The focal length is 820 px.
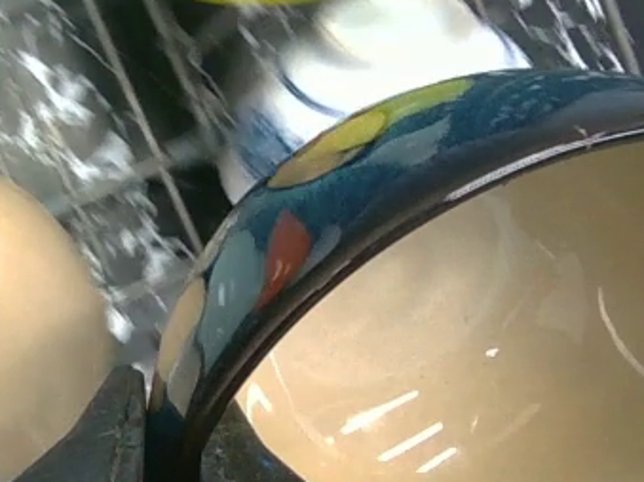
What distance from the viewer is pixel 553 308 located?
0.549ft

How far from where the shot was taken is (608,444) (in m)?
0.173

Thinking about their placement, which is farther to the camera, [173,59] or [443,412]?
[173,59]

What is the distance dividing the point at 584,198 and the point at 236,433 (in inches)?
3.05

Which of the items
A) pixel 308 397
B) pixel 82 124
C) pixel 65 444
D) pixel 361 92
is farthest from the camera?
pixel 82 124

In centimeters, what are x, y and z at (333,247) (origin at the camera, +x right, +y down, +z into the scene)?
(0.1, 0.1, 9.9)

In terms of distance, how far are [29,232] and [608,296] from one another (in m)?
0.149

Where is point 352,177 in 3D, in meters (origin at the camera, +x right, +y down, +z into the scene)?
(0.003, -0.008, 0.108)

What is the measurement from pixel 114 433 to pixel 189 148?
286 mm

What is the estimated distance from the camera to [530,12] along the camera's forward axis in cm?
46.5

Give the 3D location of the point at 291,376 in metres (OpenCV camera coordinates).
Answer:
(-0.006, 0.026, 0.156)

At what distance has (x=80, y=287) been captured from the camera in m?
0.239

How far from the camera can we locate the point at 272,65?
28.3 centimetres

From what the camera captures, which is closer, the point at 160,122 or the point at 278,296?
the point at 278,296

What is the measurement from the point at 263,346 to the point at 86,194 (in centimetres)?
27.7

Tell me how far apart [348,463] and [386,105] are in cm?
7.6

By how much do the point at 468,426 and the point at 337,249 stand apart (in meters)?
0.088

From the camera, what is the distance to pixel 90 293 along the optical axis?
0.245 m

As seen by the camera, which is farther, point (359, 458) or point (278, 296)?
point (359, 458)

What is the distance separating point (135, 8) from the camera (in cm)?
37.1

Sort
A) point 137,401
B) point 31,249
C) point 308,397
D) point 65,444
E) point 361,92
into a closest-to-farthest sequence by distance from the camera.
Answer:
point 65,444, point 137,401, point 308,397, point 31,249, point 361,92

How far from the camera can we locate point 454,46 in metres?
0.266

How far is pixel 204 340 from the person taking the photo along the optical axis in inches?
4.21
